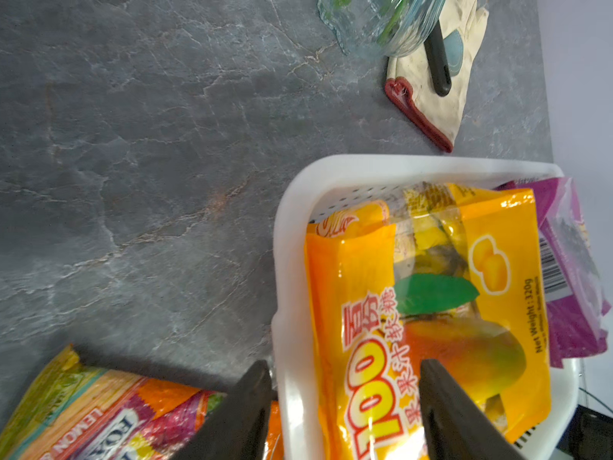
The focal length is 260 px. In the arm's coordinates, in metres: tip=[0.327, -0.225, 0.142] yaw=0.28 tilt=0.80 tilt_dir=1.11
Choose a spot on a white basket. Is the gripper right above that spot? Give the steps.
White basket: at (343, 176)
Spot straight below the gripper: (334, 368)
Error right in the picture ≈ 0.012 m
Error up in the picture ≈ 0.076 m
Picture right, in the arm's axes = (cos(yaw), sin(yaw)) = (cos(0.28), sin(0.28)) = (0.961, 0.276)
Picture up, in the arm's axes = (-sin(yaw), cos(yaw)) = (-0.276, 0.961)
Move = error right × picture right + error up × picture up = 0.012 × (0.961, 0.276) + 0.076 × (-0.276, 0.961) = (-0.009, 0.076) m
New position = tip + move = (0.327, -0.225) + (-0.009, 0.076) = (0.318, -0.149) m
Distance to move = √((-0.009)² + 0.076²) = 0.077 m
Lined up (within 0.02 m)? 0.077 ≥ 0.02, so no
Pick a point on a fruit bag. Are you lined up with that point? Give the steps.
Fruit bag: at (87, 413)
Spot straight below the gripper: (334, 368)
Error right in the picture ≈ -0.085 m
Error up in the picture ≈ -0.034 m
Picture right, in the arm's axes = (cos(yaw), sin(yaw)) = (cos(0.28), sin(0.28)) = (0.961, 0.276)
Picture up, in the arm's axes = (-sin(yaw), cos(yaw)) = (-0.276, 0.961)
Move = error right × picture right + error up × picture up = -0.085 × (0.961, 0.276) + (-0.034) × (-0.276, 0.961) = (-0.072, -0.056) m
New position = tip + move = (0.327, -0.225) + (-0.072, -0.056) = (0.255, -0.281) m
Distance to move = √((-0.072)² + (-0.056)²) = 0.091 m
Lined up (within 0.02 m)? 0.091 ≥ 0.02, so no
